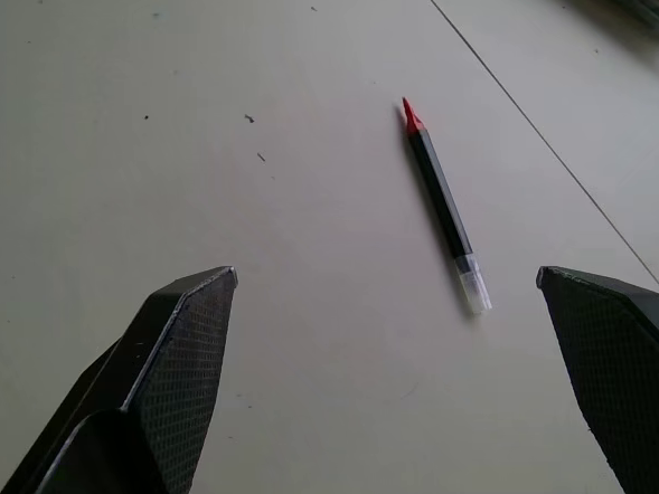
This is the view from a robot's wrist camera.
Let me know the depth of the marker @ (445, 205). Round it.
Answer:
Maybe 24 centimeters.
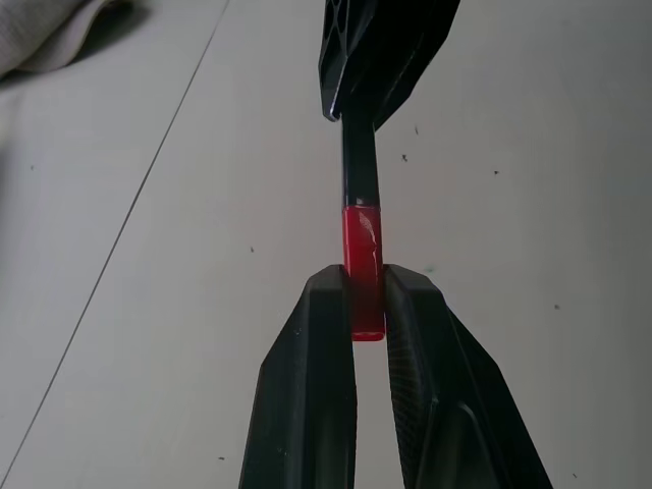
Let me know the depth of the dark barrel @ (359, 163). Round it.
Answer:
Maybe 11 centimeters.
